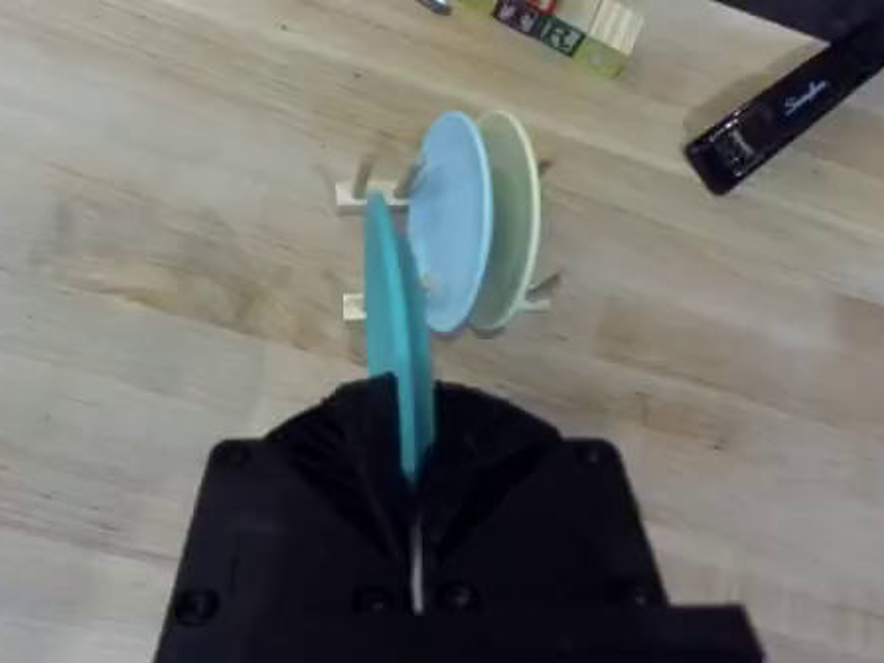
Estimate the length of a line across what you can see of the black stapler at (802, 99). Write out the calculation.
Actual size ≈ 3.4 cm
Endpoints: (786, 75), (817, 121)
Size in the image = sqrt((817 - 786)^2 + (121 - 75)^2) = 55 px
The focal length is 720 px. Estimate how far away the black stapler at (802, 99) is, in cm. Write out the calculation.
Distance = focal length * actual size / size in the image = 720 * 3.4 / 55 = 44.5 cm
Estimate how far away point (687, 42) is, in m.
0.497
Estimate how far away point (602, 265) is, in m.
0.464
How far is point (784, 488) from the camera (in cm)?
46.3
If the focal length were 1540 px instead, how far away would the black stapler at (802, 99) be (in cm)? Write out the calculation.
Distance = focal length * actual size / size in the image = 1540 * 3.4 / 55 = 95.2 cm
